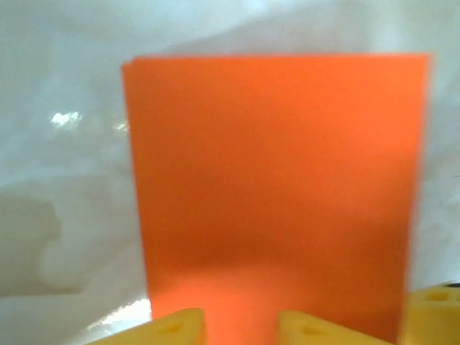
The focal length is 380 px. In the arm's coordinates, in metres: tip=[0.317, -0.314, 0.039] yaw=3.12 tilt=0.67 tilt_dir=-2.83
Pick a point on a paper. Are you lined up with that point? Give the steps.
Paper: at (274, 176)
Spot straight below the gripper: (221, 310)
Error right in the picture ≈ 0.012 m
Error up in the picture ≈ 0.035 m
Picture right, in the arm's axes = (cos(yaw), sin(yaw)) = (cos(3.12), sin(3.12)) = (-1.000, 0.022)
Picture up, in the arm's axes = (-sin(yaw), cos(yaw)) = (-0.022, -1.000)
Move = error right × picture right + error up × picture up = 0.012 × (-1.000, 0.022) + 0.035 × (-0.022, -1.000) = (-0.013, -0.035) m
Target = tip + move = (0.317, -0.314) + (-0.013, -0.035) = (0.304, -0.349) m
Distance to move = √((-0.013)² + (-0.035)²) = 0.037 m
Lined up (within 0.02 m)? 0.037 ≥ 0.02, so no
